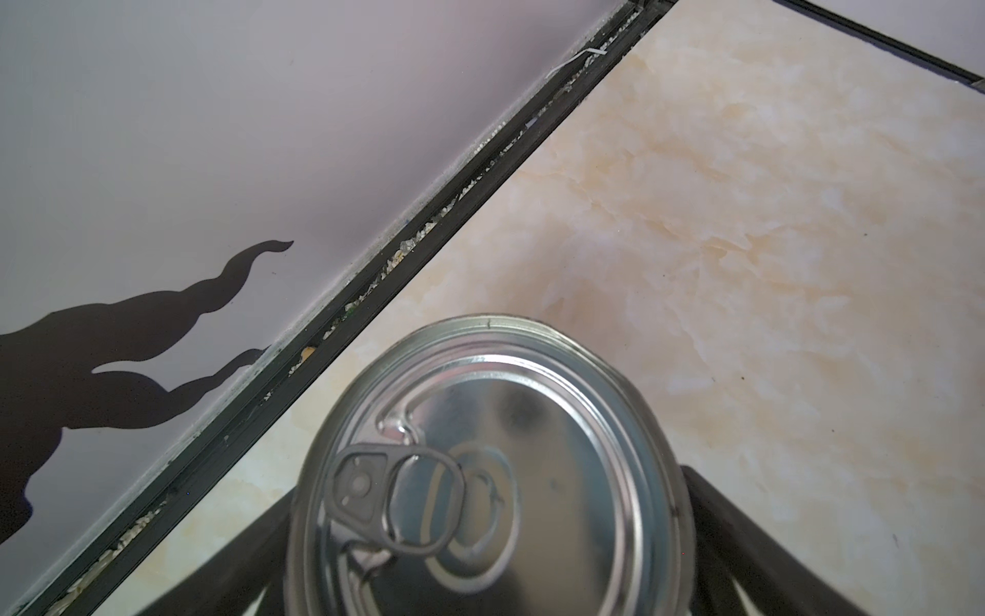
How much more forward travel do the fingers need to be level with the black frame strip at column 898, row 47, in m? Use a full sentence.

Along where the gripper points, the separation between its tips and the black frame strip at column 898, row 47 is 0.246 metres.

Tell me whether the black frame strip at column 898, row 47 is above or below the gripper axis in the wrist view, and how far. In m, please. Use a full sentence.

Aligning the fingers with the black frame strip at column 898, row 47, as seen in the wrist camera, takes a vertical move of 0.126 metres up.

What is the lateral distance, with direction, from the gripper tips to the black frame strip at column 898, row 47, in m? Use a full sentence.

Measured sideways from the fingers, the position of the black frame strip at column 898, row 47 is 0.308 metres to the right.

